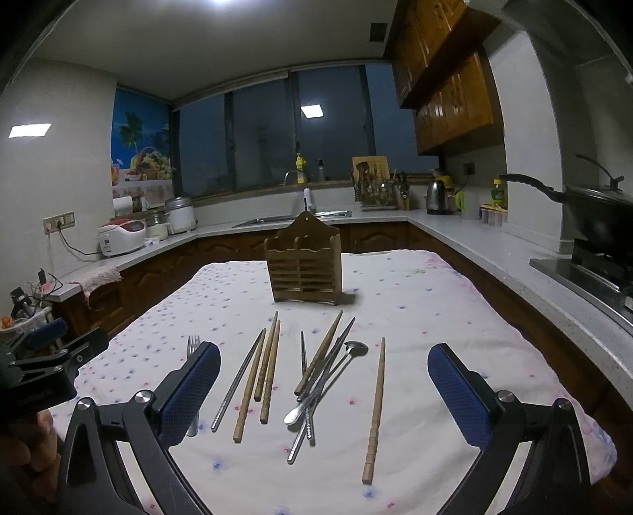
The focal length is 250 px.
So how far is the spot at pixel 205,236 from the wooden utensil holder at pixel 304,263?
Answer:
roughly 53.7 inches
Estimate depth: the small metal spoon at pixel 292,416.
Answer:
9.0 inches or so.
Can you tell how far the spot at pixel 298,235 is from the camera?
Answer:
21.7 inches from the camera.
Which one is less deep in the scene, the wooden utensil holder at pixel 304,263 or the spot at pixel 205,236?
Answer:
The closer one is the wooden utensil holder at pixel 304,263.
Report the depth value at the single wooden chopstick at pixel 377,410.
Answer:
Around 8.9 inches.
What's the distance from my viewpoint to the spot at pixel 354,246?
Answer:
60.1 inches, roughly.
